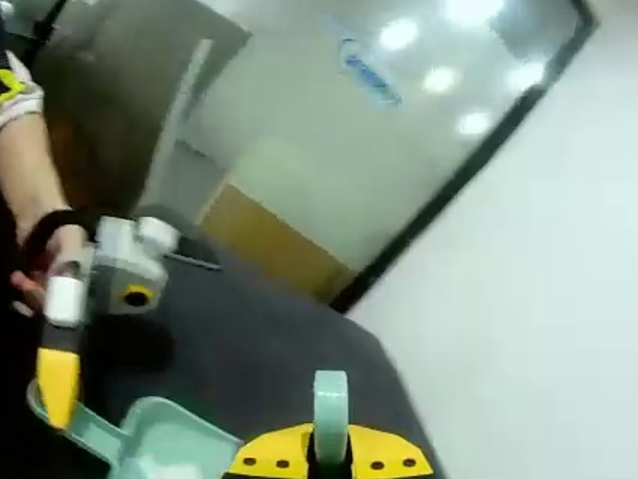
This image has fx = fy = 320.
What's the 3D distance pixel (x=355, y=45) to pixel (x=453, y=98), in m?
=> 0.338 m
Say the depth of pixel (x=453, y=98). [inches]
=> 33.5 in
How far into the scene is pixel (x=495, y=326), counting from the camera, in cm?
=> 58.5 cm
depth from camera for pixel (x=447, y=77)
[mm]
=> 823 mm
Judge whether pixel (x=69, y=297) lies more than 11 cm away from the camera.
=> Yes
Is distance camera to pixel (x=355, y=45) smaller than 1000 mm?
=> Yes
